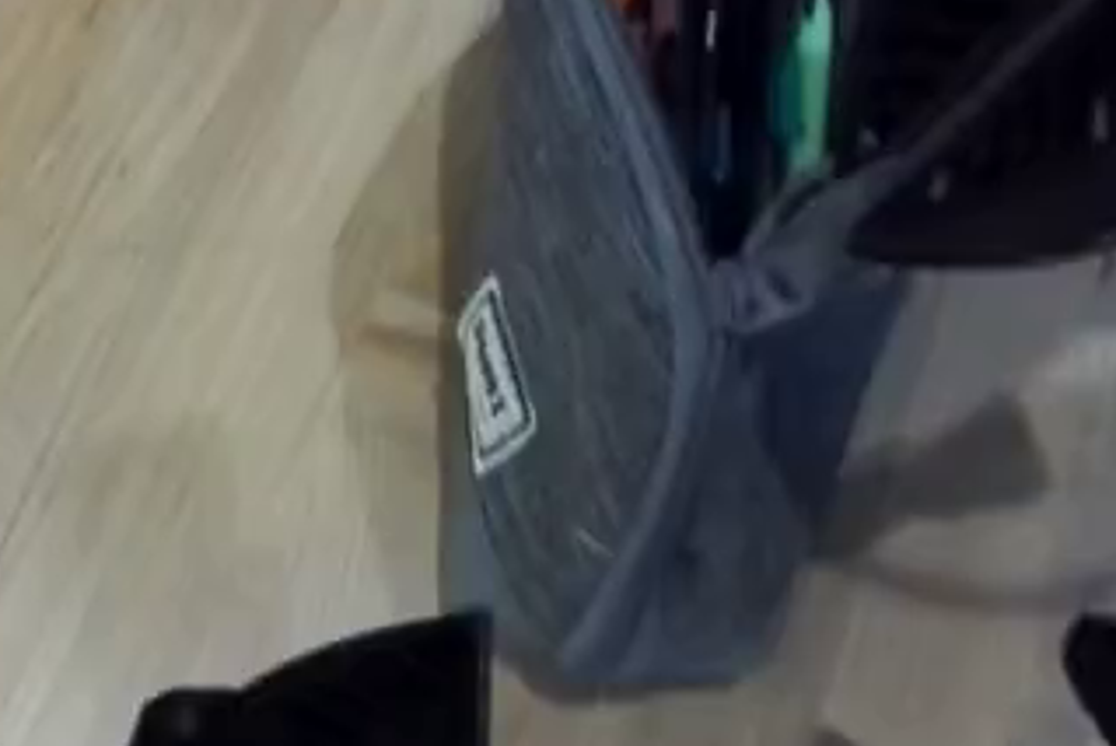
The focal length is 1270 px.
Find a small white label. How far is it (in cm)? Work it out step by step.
Location: (502, 422)
Opposite edges: (484, 282), (507, 456)
Size in the image = √((507 − 484)² + (456 − 282)²) = 176 px
Real size ≈ 3.9 cm
Distance from the camera = focal length × real size ÷ size in the image = 1270 × 3.9 ÷ 176 = 28.1 cm
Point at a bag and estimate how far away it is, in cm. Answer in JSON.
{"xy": [666, 365], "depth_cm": 23.3}
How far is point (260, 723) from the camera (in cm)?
13.2
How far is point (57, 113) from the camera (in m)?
0.322
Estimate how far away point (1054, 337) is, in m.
0.349
